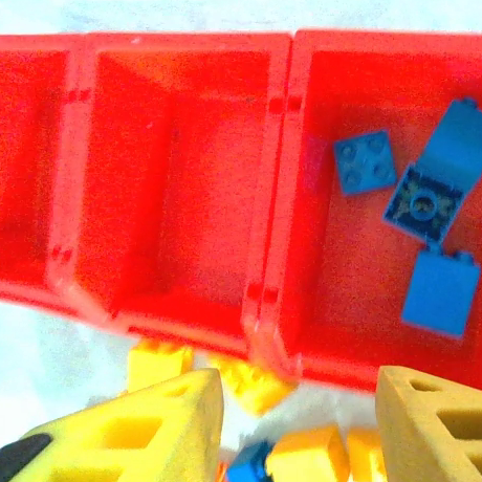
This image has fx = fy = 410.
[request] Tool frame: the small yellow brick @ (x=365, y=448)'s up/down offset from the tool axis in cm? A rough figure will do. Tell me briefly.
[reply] A correction of 15 centimetres down.
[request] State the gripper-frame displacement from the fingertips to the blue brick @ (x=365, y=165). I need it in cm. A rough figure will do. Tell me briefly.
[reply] 4 centimetres to the right, 0 centimetres up and 16 centimetres forward.
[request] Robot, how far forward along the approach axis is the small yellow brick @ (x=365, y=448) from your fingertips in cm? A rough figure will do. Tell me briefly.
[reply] Close to 9 centimetres.
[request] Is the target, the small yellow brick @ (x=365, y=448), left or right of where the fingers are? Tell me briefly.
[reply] From what I can see, right.
